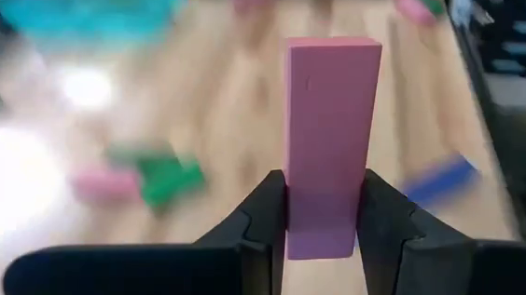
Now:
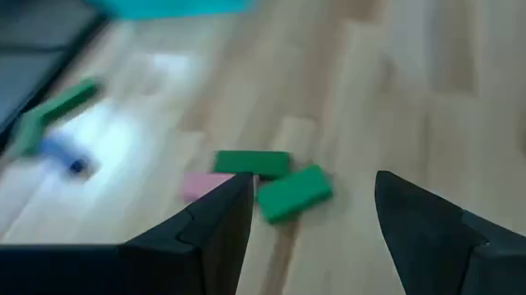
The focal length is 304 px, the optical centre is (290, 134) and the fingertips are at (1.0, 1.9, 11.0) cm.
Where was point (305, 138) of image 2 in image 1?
[187, 140]
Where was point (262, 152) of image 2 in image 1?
[150, 150]
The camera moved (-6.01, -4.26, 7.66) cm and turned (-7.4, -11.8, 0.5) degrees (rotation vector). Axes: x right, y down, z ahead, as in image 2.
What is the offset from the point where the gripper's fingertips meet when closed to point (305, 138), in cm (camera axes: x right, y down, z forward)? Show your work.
Same point in image 1: (187, 140)
Lens distortion: small
Corrected for the turn = (187, 140) rotated by (7.4, 11.8, -0.5) degrees = (253, 102)
Parallax in x = 253 − 305 = -52 px
Pixels from centre = 253 − 290 = -37 px
Depth = (focal length × move right − pixels from centre × move ahead) ÷ parallax = (304 × (-6.01) − (-37) × 7.66) ÷ (-52) = (-1827.04 − (-283.42)) ÷ (-52) = -1543.62 ÷ (-52) = 29.7 cm
Right of the camera = (x − centre x) × depth ÷ focal length = (305 − 290) × 29.7 ÷ 304 = 1.5 cm
Down from the camera = (y − centre y) × depth ÷ focal length = (138 − 134) × 29.7 ÷ 304 = 0.4 cm
From the fingertips = (right, down, depth) − fingertips = (1.5, 0.4, 29.7) − (1.0, 1.9, 11.0) = (0.5, -1.5, 18.7) cm
Would closing now pinch that exact spot? no
